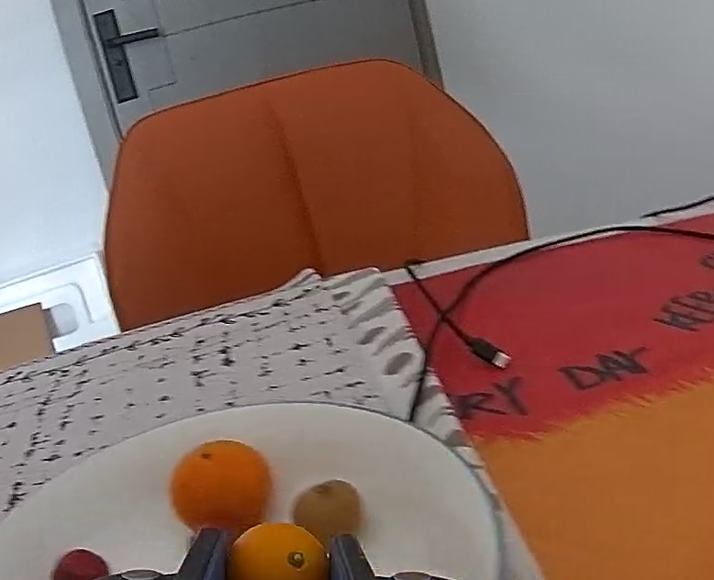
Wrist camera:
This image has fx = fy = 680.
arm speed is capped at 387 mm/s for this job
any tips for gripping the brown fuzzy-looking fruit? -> gently, so it doesn't bruise
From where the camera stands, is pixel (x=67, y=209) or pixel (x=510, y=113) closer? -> Pixel (x=510, y=113)
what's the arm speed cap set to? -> 387 mm/s
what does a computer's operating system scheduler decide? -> which task runs next on the cpu
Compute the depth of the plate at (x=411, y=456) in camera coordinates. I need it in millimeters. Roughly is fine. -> 252mm
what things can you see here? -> there's some fruit, a white plate, a black cable, patterned cloths, an orange chair, a grey door and a gripper.
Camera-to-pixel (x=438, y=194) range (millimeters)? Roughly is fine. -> 792mm
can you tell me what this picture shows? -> a gripper is holding an orange fruit over a white plate with more fruit on it, on a table with an orange chair and a grey door behind.
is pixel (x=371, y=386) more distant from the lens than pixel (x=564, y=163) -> No
